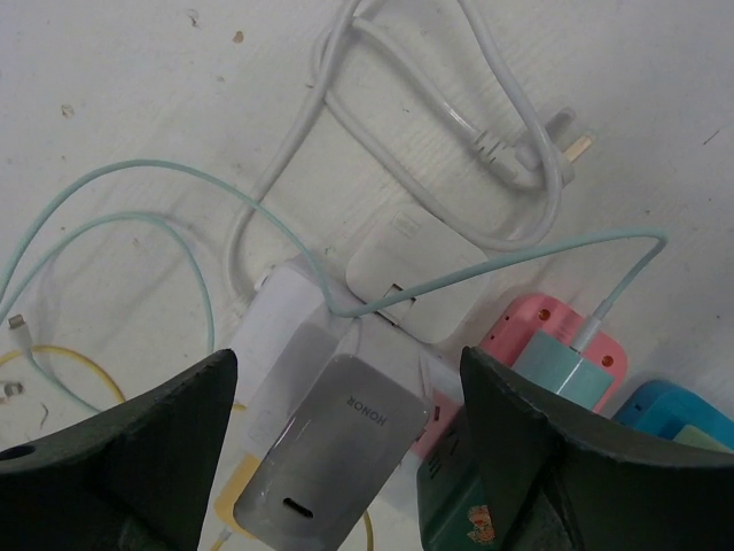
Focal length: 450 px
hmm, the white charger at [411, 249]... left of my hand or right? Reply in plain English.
To center on the white charger at [411, 249], the arm must translate right.

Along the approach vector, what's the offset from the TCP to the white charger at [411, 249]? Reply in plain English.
For the fingertips to be even with the white charger at [411, 249], the arm must advance 8.9 centimeters.

